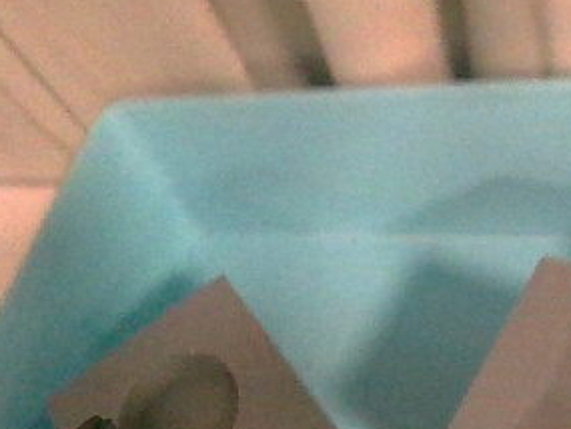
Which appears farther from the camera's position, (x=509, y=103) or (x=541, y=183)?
(x=541, y=183)

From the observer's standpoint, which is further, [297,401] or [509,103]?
[509,103]

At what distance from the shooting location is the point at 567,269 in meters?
0.278

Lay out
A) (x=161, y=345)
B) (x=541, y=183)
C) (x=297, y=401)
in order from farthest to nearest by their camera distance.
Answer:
(x=541, y=183)
(x=161, y=345)
(x=297, y=401)

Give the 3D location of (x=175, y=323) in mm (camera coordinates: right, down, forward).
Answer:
(-43, 43, 318)

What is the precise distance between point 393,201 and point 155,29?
0.138 meters

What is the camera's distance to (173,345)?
0.313 meters

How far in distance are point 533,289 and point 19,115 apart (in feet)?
1.035

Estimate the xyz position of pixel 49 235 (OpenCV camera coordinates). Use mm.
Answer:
(-103, 9, 357)

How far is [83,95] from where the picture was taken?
431 mm

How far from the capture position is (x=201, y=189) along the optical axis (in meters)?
0.418

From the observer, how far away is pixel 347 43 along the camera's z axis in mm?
339

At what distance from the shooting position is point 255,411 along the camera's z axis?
11.10 inches

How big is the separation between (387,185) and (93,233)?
0.463 ft

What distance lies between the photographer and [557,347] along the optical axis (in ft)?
0.859

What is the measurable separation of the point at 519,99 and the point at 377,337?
132 mm

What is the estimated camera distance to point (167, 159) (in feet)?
1.333

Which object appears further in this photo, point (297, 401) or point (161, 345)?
point (161, 345)

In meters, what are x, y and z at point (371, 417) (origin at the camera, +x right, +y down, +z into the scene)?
(0.039, 0.091, 0.352)

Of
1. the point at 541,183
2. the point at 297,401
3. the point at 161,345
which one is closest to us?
the point at 297,401

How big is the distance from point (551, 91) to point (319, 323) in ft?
0.524

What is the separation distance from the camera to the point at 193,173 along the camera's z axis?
408 mm

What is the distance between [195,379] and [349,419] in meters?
0.089
